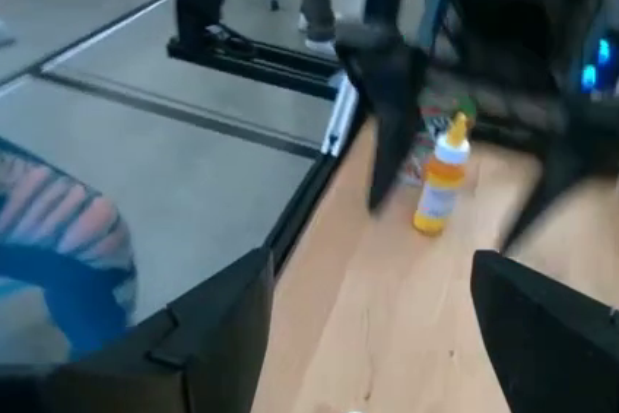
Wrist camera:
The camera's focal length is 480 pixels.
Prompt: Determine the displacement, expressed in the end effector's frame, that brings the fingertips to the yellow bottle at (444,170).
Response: Right: 8.3 cm, then down: 6.9 cm, then forward: 28.7 cm.

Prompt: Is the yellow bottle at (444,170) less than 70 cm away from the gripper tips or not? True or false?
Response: True.

